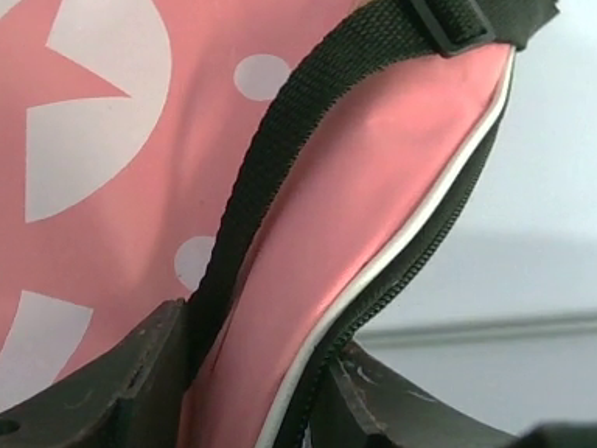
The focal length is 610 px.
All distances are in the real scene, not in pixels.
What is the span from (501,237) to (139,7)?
30.63 inches

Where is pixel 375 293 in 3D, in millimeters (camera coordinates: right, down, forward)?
(15, 13, 118)

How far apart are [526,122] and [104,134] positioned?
614mm

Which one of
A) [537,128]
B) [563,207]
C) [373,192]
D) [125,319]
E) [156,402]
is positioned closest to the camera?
[156,402]

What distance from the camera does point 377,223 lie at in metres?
0.122

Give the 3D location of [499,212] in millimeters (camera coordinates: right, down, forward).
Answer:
(269, -15, 838)

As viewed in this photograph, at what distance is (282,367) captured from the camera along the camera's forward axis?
11.4 centimetres

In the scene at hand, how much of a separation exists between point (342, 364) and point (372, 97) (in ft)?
0.189

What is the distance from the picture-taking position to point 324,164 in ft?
0.416

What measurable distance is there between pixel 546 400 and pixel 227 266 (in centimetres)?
98.6

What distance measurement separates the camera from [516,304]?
1.040 meters

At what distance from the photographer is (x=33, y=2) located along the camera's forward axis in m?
0.190

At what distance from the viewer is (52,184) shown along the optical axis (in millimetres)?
178

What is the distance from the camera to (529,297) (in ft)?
3.350

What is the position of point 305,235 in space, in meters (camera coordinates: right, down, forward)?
(0.001, 0.002, 0.122)

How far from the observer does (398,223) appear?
123 millimetres

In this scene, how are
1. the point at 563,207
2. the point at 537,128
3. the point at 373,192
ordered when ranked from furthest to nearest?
the point at 563,207
the point at 537,128
the point at 373,192

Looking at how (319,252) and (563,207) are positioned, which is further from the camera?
(563,207)

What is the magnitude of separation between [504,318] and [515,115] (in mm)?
480

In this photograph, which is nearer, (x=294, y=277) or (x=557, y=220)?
(x=294, y=277)

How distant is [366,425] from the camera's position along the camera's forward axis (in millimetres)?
76

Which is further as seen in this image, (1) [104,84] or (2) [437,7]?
(1) [104,84]

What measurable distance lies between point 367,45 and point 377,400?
7.7 cm
